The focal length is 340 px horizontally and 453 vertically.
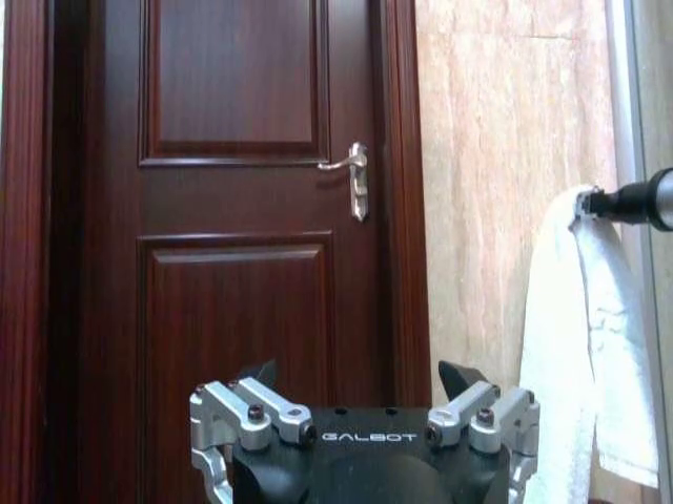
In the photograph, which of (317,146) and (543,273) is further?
(317,146)

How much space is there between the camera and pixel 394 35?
0.772m

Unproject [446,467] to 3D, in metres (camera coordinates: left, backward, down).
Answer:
(-0.035, -0.116, 0.054)

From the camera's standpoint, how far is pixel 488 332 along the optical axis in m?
0.753

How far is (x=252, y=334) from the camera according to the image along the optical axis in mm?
790

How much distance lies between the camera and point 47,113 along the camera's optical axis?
0.661 m

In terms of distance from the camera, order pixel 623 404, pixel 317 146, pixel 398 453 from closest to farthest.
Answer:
pixel 398 453 < pixel 623 404 < pixel 317 146

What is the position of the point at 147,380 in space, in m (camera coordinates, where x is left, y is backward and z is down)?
(0.434, -0.752, 0.209)

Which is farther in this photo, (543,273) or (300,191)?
(300,191)

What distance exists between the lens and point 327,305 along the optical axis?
81.5 centimetres

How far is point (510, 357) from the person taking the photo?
75.4 cm

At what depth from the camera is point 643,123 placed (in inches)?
31.44

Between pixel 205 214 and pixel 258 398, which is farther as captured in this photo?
pixel 205 214

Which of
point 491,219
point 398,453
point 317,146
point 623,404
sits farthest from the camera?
point 317,146

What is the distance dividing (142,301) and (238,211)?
10.23 inches

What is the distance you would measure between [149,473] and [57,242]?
410 millimetres

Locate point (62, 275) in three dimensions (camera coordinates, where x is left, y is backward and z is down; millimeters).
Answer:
(568, -682, 31)

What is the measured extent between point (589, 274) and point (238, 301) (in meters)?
0.698

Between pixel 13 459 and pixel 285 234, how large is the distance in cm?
58.3

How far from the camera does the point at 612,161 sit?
0.826 m

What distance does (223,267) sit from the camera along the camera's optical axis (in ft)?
2.595

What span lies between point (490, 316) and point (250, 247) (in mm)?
558

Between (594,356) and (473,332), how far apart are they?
22.9 cm
